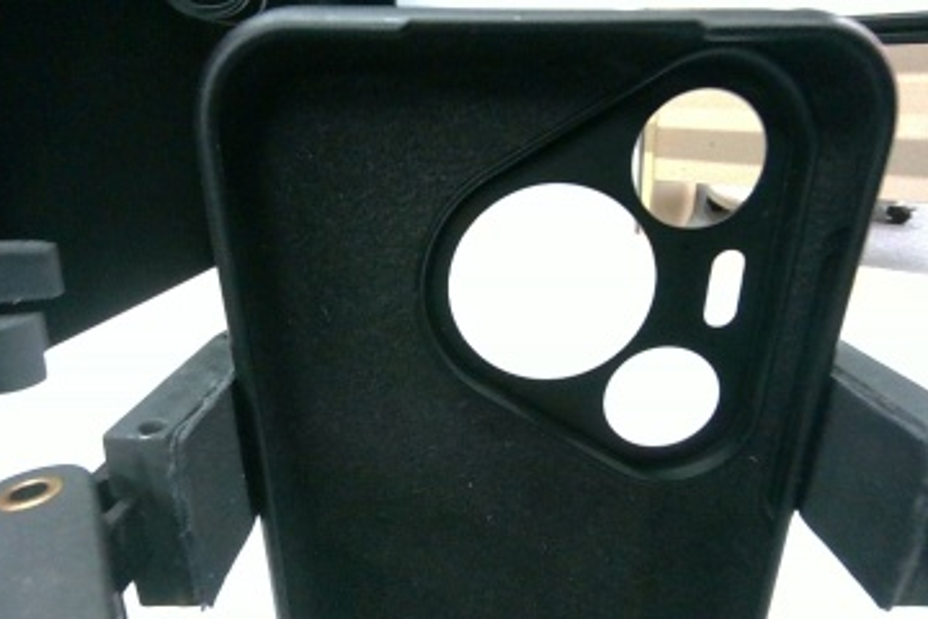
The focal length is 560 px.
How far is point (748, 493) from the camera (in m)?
0.082
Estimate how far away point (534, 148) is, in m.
0.067
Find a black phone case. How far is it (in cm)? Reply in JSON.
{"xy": [460, 496], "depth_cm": 8.3}
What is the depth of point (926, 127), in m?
1.110
